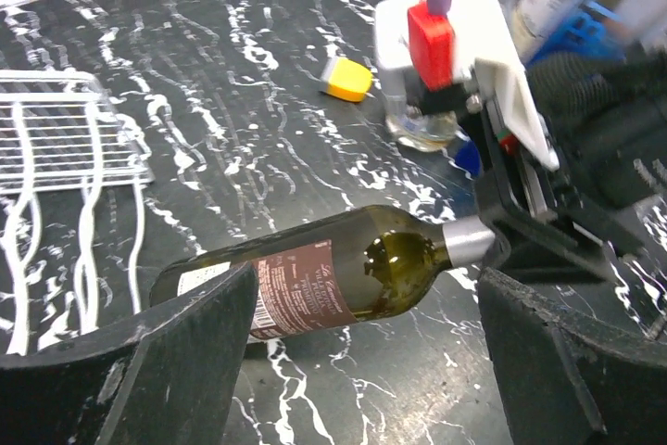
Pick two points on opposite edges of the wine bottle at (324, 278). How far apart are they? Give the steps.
Actual span ≈ 6.7 cm
Endpoints: (310, 222), (336, 325)
Span in pixels = √((336 − 310)² + (325 − 222)²) = 106 px
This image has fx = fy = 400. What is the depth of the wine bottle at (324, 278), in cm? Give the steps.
Distance = focal length × actual span / span in pixels = 400 × 6.7 / 106 = 25.3 cm
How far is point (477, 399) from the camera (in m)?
0.373
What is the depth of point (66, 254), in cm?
34.3
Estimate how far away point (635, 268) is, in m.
0.468
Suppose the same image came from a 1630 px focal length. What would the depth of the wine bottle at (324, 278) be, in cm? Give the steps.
Distance = focal length × actual span / span in pixels = 1630 × 6.7 / 106 = 103.0 cm
